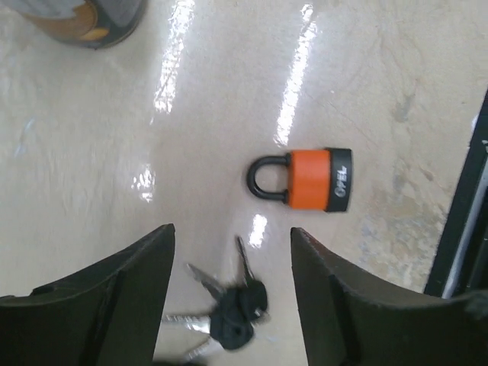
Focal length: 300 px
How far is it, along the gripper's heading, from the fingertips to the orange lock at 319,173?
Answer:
About 58 mm.
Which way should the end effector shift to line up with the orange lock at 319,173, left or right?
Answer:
Right.
